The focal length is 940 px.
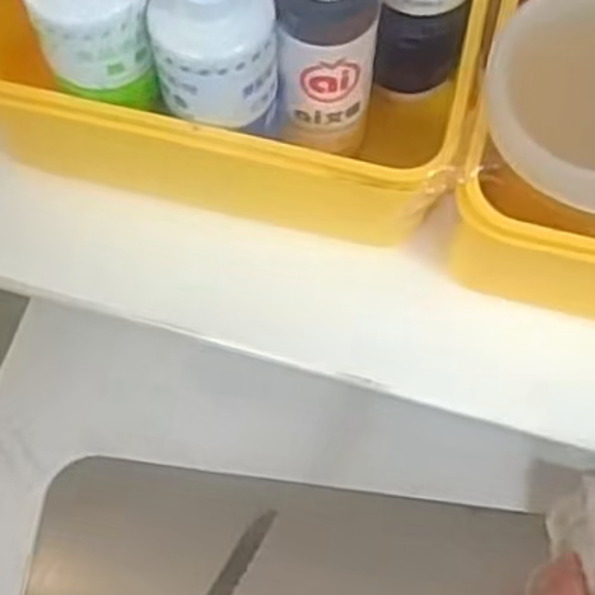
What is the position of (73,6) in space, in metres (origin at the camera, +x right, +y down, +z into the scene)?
(-0.087, -0.112, 0.356)

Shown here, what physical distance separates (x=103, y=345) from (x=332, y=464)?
0.161 meters

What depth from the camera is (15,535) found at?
1.849ft

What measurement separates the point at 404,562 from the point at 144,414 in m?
0.182

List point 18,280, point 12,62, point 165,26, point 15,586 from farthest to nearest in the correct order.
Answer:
point 15,586
point 18,280
point 12,62
point 165,26

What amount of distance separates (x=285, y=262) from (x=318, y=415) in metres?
0.131

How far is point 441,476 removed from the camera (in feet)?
1.942

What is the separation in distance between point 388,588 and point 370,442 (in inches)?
3.35

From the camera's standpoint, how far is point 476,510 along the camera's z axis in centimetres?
58.4

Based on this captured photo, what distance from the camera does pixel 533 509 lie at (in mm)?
573

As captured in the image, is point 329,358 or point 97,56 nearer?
point 97,56

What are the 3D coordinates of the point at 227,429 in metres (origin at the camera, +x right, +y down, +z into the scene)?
(-0.044, 0.082, 0.600)

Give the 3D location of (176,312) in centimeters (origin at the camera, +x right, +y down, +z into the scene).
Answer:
(-6.8, 0.8, 52.8)

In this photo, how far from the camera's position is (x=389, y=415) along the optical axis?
599 mm

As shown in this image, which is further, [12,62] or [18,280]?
[18,280]

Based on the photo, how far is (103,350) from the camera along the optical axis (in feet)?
1.937

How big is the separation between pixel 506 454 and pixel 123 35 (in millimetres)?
356

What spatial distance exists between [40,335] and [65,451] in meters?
0.073

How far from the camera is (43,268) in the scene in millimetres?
501

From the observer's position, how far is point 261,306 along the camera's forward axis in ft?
1.729

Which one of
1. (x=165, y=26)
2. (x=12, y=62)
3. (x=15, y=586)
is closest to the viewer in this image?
(x=165, y=26)

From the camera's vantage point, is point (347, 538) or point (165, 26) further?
point (347, 538)

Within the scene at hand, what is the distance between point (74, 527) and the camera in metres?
0.569
